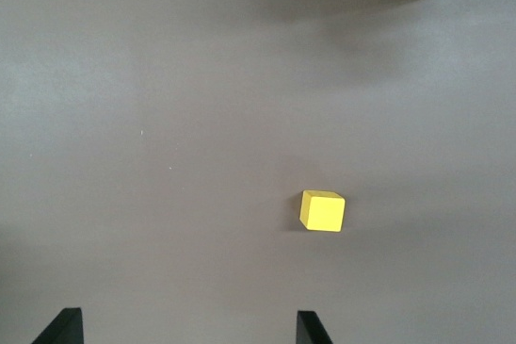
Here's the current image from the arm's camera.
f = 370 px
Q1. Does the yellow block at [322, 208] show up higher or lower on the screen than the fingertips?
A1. higher

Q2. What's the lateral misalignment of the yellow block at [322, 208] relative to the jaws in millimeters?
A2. right by 163 mm

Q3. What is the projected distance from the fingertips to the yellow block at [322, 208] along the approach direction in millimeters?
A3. ~351 mm

